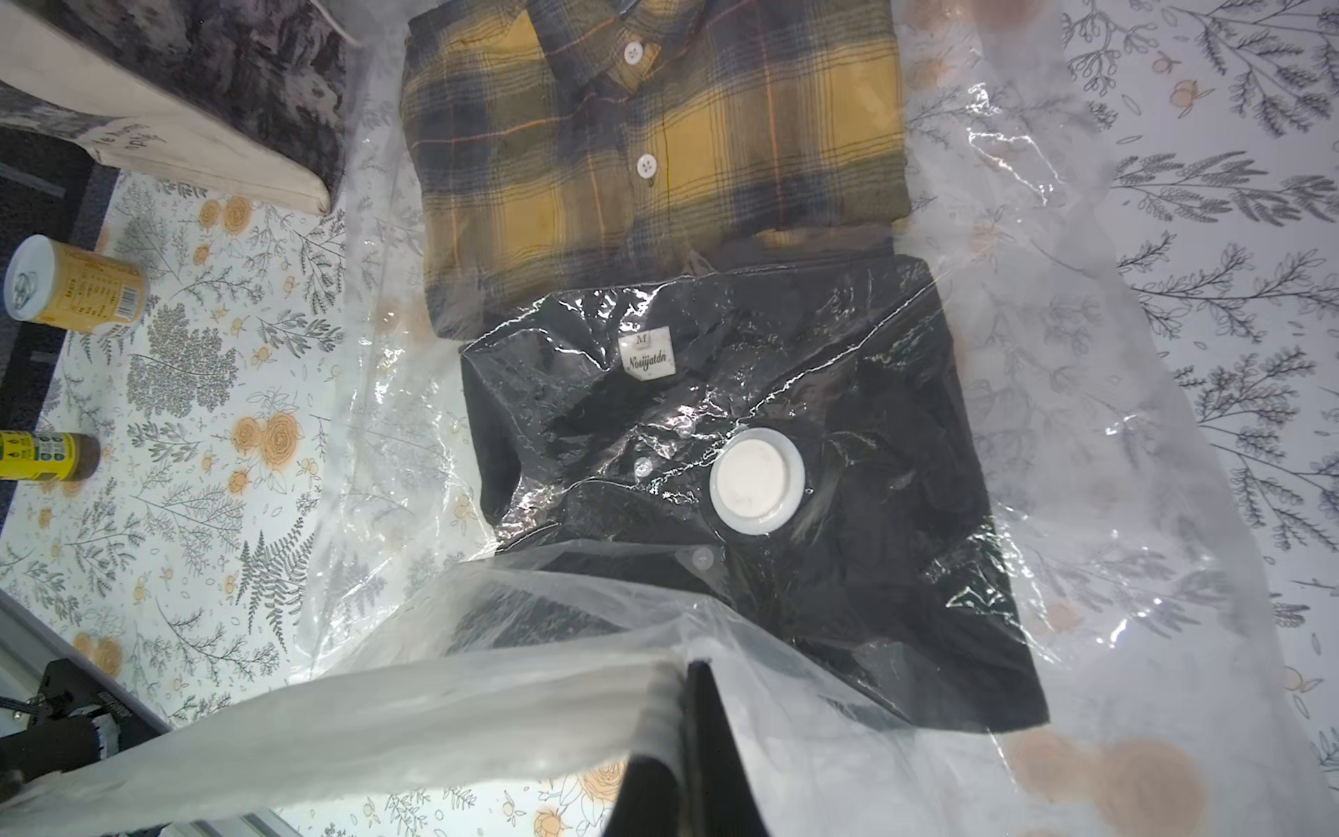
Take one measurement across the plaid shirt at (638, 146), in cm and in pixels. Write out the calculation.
Real span ≈ 31.0 cm
Opposite edges: (418, 175), (902, 112)
Span in pixels = √((902 − 418)² + (175 − 112)²) = 488 px
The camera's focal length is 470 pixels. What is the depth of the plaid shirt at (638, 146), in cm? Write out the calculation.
Distance = focal length × real span / span in pixels = 470 × 31.0 / 488 = 29.9 cm
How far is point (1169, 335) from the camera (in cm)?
24.1
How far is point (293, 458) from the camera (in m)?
0.40
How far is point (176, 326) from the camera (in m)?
0.46
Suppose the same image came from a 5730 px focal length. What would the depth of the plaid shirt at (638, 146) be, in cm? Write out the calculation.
Distance = focal length × real span / span in pixels = 5730 × 31.0 / 488 = 364.0 cm
